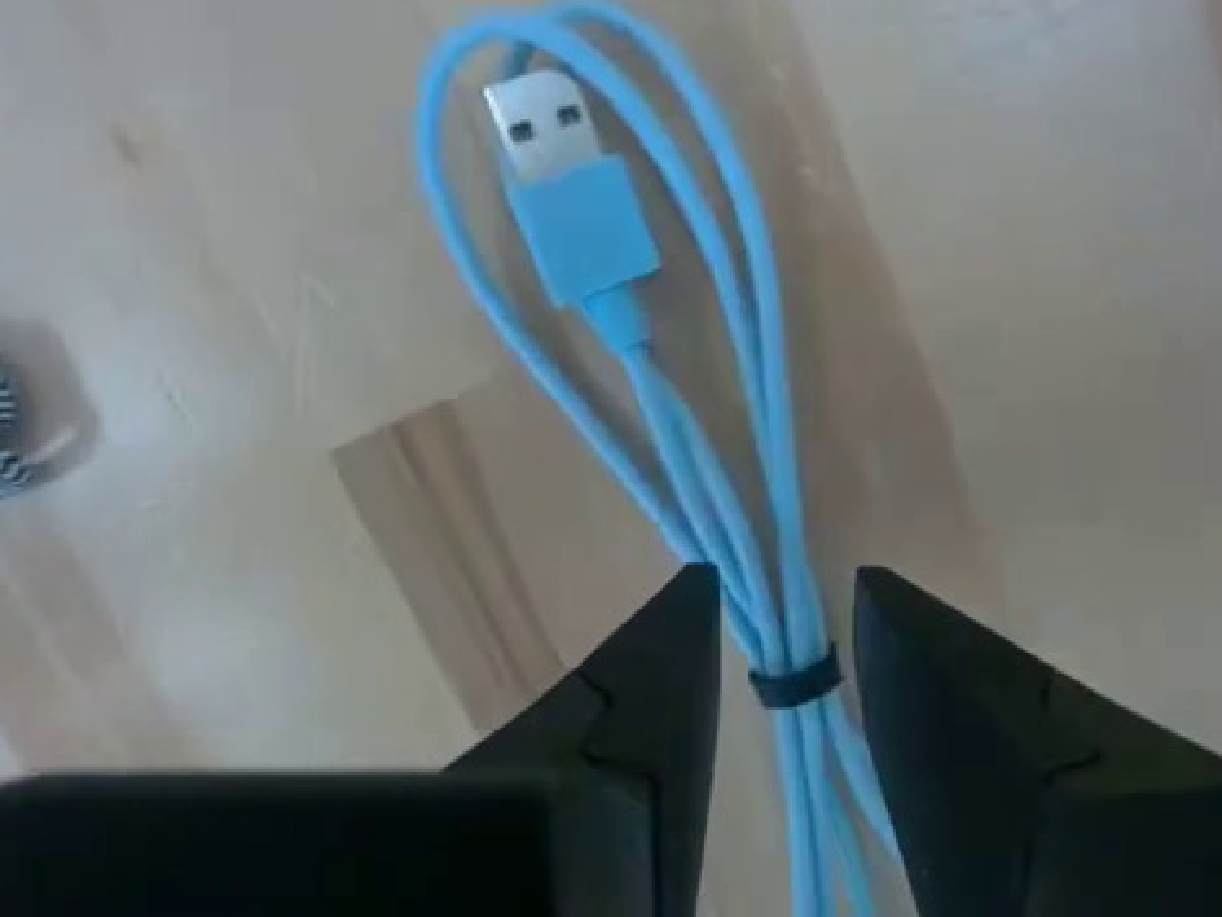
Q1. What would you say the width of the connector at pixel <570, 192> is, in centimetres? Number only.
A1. 1.5

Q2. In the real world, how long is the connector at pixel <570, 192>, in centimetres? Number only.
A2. 3.5

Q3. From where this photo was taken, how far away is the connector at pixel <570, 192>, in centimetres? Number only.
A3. 10.4

